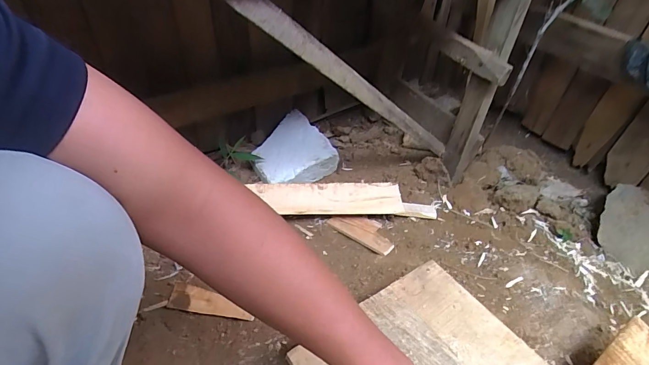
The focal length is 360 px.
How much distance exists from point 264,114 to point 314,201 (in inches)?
14.39

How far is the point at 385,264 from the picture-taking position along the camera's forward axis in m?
0.691

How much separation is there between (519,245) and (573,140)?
1.522 feet

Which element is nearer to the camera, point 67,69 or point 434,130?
point 67,69

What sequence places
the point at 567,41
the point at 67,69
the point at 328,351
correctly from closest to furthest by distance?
the point at 67,69, the point at 328,351, the point at 567,41

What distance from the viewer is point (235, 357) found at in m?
0.574

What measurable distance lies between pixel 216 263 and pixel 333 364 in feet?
0.436

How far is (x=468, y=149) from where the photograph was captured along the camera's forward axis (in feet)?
2.942

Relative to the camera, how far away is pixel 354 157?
1.031 m

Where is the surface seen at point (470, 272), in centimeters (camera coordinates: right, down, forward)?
(27.2, 16.7, 67.0)

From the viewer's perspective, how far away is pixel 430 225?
0.821 meters

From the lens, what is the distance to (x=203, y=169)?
0.886ft

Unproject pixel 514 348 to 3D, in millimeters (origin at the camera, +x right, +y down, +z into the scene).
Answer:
(246, 216, 466)

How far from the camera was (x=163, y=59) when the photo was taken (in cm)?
93.3

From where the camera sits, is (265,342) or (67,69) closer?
(67,69)

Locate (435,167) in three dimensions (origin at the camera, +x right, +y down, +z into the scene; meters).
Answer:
(0.282, -0.039, 0.910)

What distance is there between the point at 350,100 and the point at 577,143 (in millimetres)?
648

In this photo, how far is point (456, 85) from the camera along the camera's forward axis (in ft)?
3.993

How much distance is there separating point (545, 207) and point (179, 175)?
2.866 ft

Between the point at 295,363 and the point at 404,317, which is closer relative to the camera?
the point at 295,363

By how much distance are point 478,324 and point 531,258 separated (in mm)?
299

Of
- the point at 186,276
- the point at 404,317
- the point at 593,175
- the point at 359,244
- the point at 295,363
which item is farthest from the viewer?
the point at 593,175

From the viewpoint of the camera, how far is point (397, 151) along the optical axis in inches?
40.99
